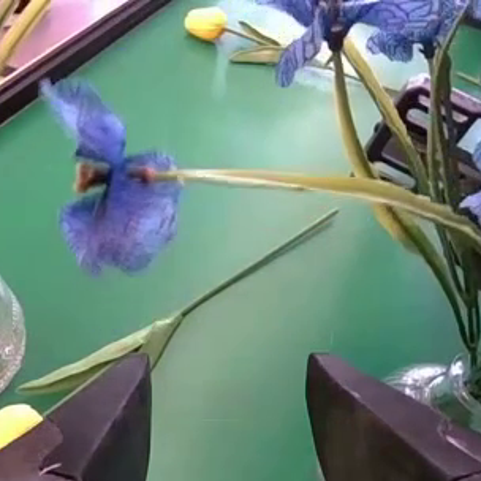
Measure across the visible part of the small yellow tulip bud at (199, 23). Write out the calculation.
Actual span ≈ 4.6 cm
Endpoints: (184, 23), (225, 23)
Span in pixels = 225 − 184 = 41 px
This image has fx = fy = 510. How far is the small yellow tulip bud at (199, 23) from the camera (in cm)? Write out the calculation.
Depth = focal length × actual span / span in pixels = 510 × 4.6 / 41 = 57.2 cm
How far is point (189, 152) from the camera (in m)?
0.460
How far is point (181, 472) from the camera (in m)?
0.286
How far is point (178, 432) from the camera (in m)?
0.300
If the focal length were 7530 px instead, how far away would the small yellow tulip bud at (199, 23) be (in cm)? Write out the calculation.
Depth = focal length × actual span / span in pixels = 7530 × 4.6 / 41 = 844.8 cm
